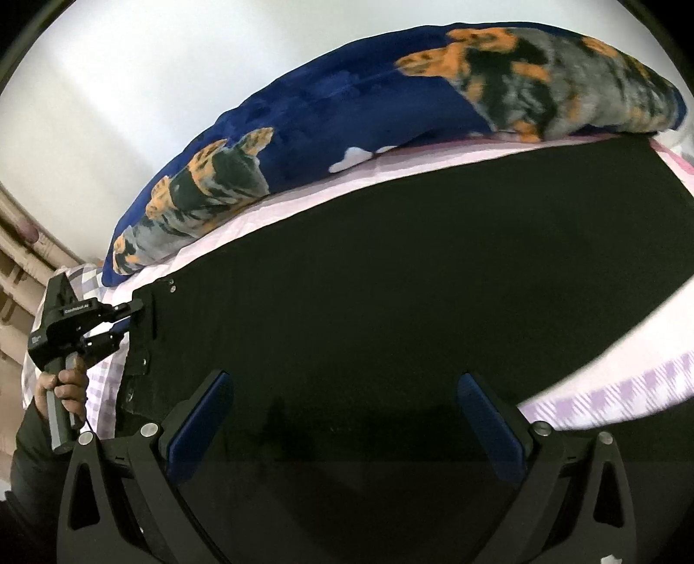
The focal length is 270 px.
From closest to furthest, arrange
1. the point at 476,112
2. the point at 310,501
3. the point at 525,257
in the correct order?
the point at 310,501 < the point at 525,257 < the point at 476,112

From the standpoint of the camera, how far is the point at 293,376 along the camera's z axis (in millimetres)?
171

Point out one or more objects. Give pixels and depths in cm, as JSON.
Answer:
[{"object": "blanket", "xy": [325, 116], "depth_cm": 20.3}, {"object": "pants", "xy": [412, 269], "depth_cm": 17.8}]

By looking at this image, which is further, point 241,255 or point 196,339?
point 241,255

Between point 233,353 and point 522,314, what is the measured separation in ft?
0.693

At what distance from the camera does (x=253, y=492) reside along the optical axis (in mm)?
138

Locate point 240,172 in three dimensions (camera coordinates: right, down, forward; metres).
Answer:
(-0.113, -0.131, 0.251)

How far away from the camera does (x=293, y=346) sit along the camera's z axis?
18.1 cm

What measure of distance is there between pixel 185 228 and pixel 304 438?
31.5 cm

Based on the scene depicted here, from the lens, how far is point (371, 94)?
184mm

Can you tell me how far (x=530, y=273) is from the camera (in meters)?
0.146

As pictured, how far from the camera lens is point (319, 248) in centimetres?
22.0

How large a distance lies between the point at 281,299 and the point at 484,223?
167mm

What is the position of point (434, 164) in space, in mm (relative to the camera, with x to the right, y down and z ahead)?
(87, -128, 230)

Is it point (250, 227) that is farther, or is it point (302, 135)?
point (250, 227)

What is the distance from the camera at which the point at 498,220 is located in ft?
0.565

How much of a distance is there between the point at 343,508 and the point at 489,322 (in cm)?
14.0

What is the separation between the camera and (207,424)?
8.2cm
